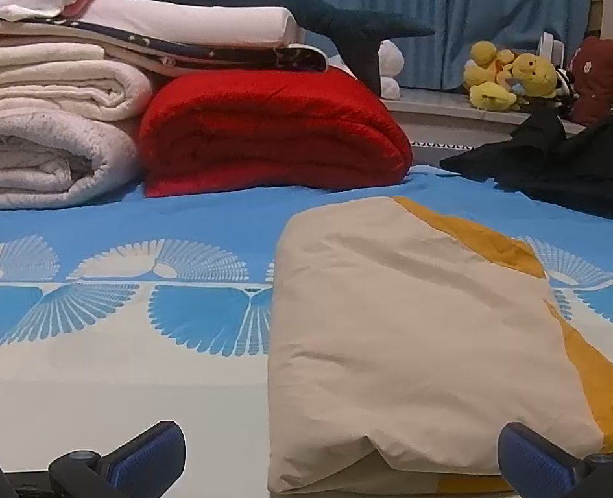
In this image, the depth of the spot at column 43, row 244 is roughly 80 centimetres.
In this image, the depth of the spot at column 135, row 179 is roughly 111 centimetres.
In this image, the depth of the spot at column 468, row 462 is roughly 30 centimetres.
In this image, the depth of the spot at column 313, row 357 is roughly 39 centimetres.
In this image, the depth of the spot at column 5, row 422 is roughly 39 centimetres.
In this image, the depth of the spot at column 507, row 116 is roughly 151 centimetres.
